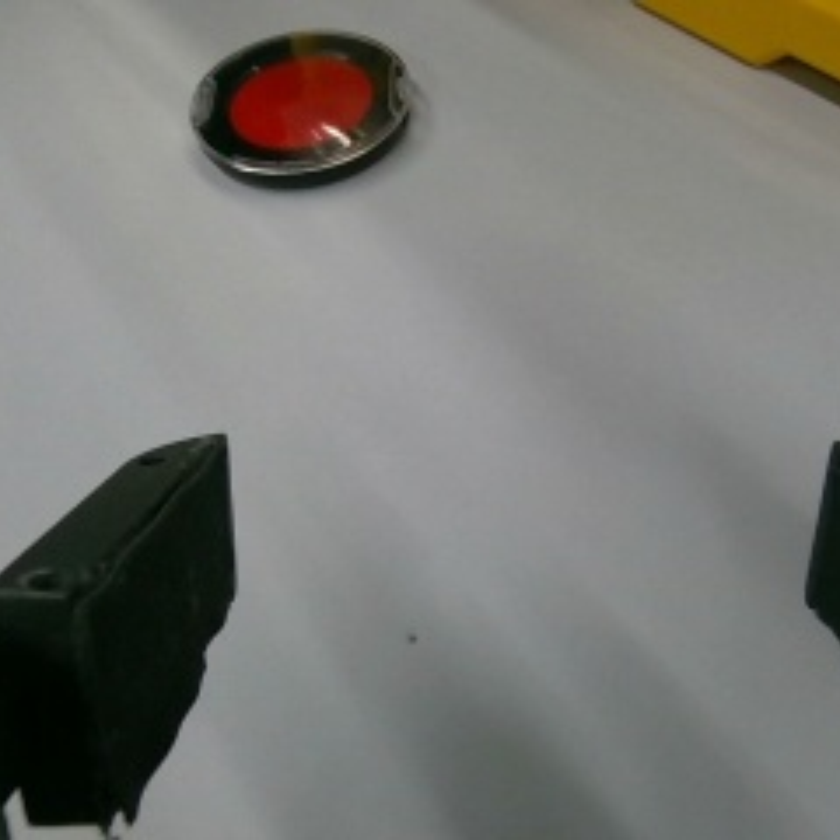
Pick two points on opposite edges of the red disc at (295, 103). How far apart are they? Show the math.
Real size ≈ 3.9 cm
Edges: (232, 103), (369, 103)
Size in the image = 369 - 232 = 137 px
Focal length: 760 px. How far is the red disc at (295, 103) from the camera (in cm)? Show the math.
Distance = focal length × real size / size in the image = 760 × 3.9 / 137 = 21.6 cm
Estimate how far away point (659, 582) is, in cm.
14.0
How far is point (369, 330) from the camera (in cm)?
17.7
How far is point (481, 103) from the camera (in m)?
0.219
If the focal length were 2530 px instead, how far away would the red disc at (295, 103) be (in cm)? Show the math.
Distance = focal length × real size / size in the image = 2530 × 3.9 / 137 = 72.0 cm
